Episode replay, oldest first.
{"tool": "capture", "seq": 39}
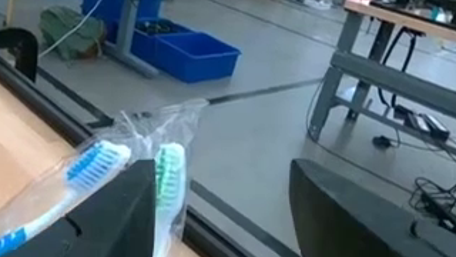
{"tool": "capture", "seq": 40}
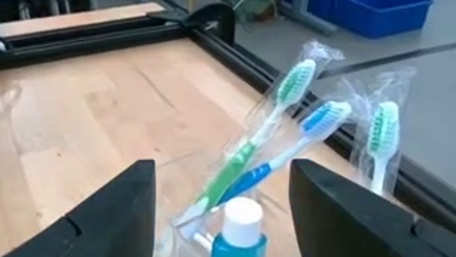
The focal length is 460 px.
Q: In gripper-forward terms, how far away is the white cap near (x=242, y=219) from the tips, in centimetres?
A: 12.9
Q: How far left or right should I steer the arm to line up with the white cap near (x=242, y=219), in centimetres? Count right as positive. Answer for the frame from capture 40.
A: 2.7
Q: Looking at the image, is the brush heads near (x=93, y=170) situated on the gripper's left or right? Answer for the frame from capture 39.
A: left
